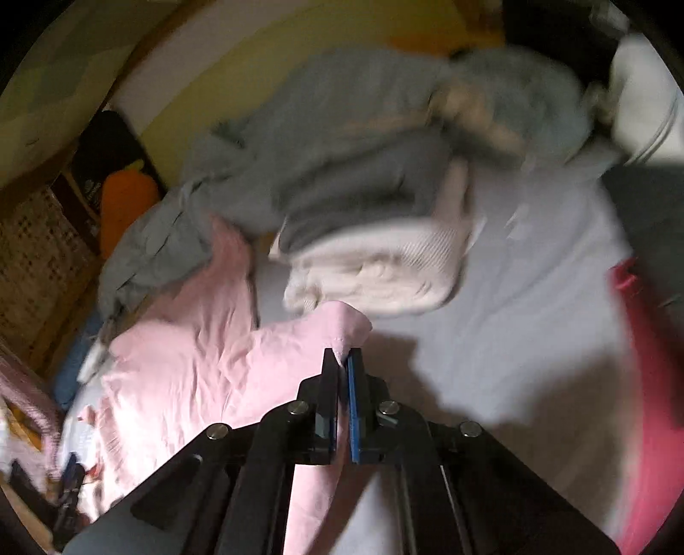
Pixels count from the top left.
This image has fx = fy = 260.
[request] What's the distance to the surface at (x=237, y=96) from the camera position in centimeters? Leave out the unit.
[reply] 73.8
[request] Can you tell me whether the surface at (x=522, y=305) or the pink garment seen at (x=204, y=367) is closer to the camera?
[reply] surface at (x=522, y=305)
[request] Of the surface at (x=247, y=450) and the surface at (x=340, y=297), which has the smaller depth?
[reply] surface at (x=247, y=450)
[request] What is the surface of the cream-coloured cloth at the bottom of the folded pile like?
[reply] It has a fine, bumpy, knitted-looking texture.
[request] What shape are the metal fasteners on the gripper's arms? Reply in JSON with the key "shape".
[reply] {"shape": "round"}
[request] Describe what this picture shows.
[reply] A black gripper holds up part of a pink cloth above a grey sheet, with a folded pile of fabric and a crumpled grey-green blanket behind it.
